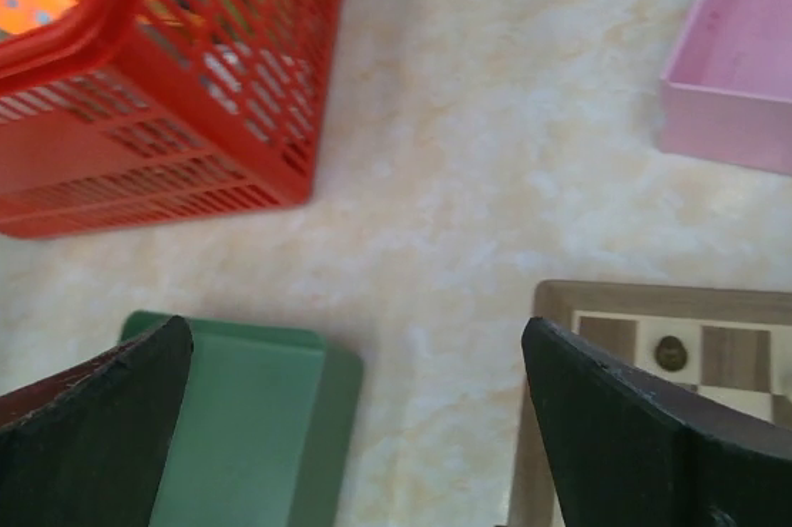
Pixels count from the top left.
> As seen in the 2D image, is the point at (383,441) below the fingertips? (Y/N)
Y.
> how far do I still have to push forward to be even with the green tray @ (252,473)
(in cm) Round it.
5 centimeters from the fingertips.
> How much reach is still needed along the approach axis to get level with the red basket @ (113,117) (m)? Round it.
Still 0.20 meters.
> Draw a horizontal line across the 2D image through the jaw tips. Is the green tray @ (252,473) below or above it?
The green tray @ (252,473) appears below the jaw tips in the 2D image.
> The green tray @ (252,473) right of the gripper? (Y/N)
N.
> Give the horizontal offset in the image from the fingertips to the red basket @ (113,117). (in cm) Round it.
Approximately 15 centimeters left.
